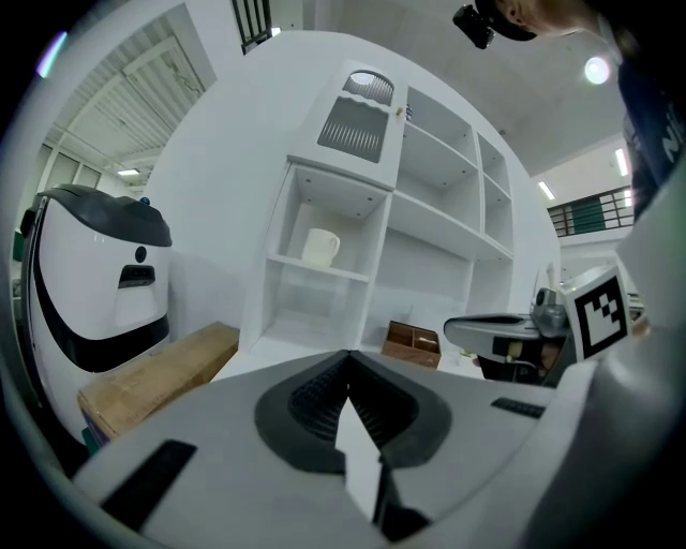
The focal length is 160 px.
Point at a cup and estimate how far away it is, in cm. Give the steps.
Position in the image: (319, 247)
Edge pixels: (315, 266), (327, 231)
Size in pixels = √((327 − 315)² + (266 − 231)²) = 37 px
Real size ≈ 9.7 cm
Depth = focal length × real size / size in pixels = 160 × 9.7 / 37 = 41.9 cm
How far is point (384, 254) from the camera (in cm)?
69.0
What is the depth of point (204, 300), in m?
0.61
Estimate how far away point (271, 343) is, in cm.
41.2
